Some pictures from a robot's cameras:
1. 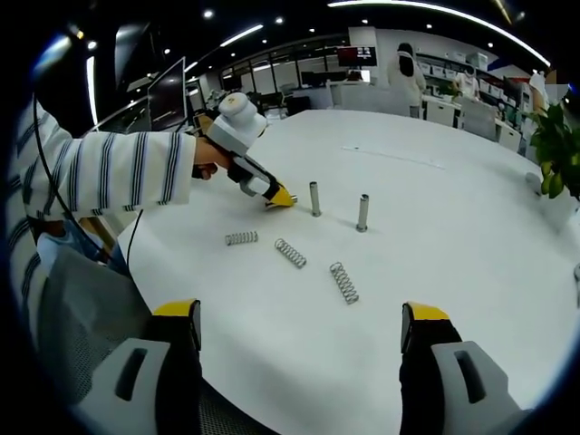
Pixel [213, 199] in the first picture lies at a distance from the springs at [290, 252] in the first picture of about 25 cm.
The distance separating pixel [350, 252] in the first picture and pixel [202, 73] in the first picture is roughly 677 cm.
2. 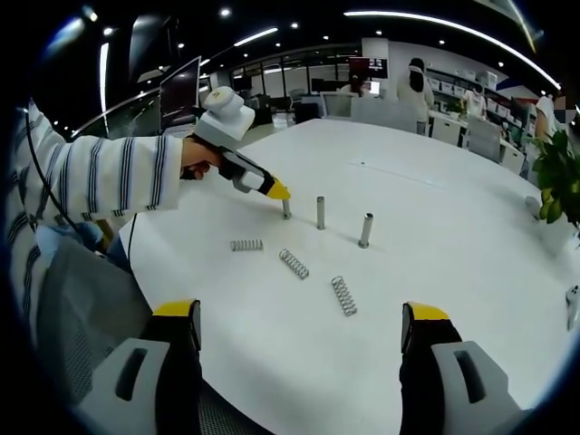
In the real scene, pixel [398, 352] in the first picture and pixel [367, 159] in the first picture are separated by 43 cm, point to point.
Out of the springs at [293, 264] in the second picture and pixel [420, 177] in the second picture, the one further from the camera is pixel [420, 177] in the second picture.
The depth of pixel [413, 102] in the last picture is 162 cm.
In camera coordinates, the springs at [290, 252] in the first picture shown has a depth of 26 cm.
